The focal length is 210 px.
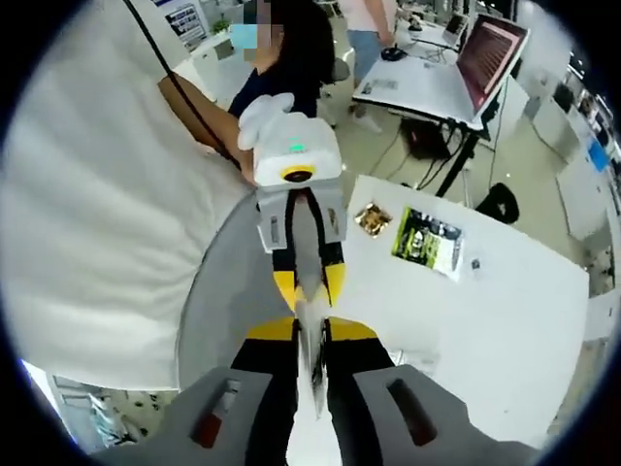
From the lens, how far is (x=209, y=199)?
222mm

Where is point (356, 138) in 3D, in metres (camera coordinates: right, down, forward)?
(0.341, -0.693, 1.450)

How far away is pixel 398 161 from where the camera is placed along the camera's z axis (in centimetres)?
132.3

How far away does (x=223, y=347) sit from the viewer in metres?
0.251

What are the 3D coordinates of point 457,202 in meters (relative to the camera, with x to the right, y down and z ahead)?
(1.008, -0.180, 1.159)

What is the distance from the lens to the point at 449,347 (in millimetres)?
283

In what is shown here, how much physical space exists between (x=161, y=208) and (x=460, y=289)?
1.619 feet

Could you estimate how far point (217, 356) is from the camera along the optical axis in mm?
238

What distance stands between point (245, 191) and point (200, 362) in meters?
0.257

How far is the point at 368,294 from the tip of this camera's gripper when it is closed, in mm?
248

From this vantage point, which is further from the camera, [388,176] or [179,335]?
[388,176]

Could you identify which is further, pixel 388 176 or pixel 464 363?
pixel 388 176

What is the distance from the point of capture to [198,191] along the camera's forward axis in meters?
0.204

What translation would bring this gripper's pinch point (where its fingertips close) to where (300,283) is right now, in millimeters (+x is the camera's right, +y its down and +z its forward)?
(-23, 0, 70)

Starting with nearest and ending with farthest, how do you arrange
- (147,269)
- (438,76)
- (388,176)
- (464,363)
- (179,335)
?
1. (147,269)
2. (179,335)
3. (464,363)
4. (438,76)
5. (388,176)

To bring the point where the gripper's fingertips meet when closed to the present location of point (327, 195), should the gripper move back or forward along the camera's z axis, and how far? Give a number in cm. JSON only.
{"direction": "forward", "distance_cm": 7.5}

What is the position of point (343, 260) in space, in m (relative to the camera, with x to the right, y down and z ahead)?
(0.030, 0.032, 0.199)

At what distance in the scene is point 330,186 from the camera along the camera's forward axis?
20.2 cm

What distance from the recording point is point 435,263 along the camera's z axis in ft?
1.152

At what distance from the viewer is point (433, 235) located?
37.3 cm

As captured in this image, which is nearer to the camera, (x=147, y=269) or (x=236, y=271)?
(x=147, y=269)

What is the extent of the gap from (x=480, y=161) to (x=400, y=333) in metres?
1.795

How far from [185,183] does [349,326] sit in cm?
20.4

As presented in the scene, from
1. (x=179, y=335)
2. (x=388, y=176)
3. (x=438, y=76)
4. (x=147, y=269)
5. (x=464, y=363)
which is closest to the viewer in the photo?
(x=147, y=269)

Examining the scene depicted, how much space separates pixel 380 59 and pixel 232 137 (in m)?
0.483

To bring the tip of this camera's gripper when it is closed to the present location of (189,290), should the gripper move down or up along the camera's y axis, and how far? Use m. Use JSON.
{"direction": "down", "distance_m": 0.023}

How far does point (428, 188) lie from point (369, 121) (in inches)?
28.16
